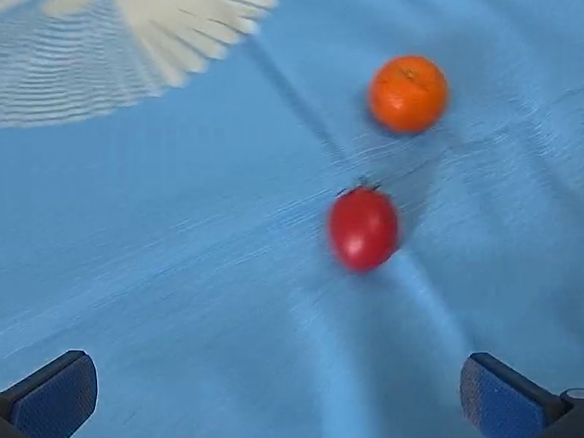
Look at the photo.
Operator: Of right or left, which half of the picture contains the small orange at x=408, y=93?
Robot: right
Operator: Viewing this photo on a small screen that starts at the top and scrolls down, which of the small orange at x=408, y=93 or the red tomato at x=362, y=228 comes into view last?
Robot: the red tomato
